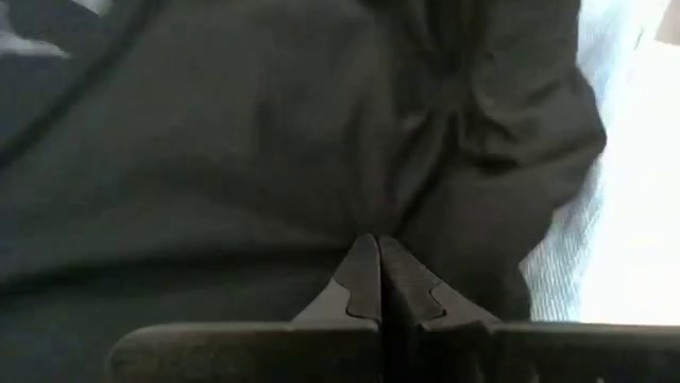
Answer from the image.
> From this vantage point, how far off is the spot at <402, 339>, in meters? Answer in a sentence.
The spot at <402, 339> is at a depth of 0.066 m.
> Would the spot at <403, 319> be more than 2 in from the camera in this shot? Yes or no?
Yes
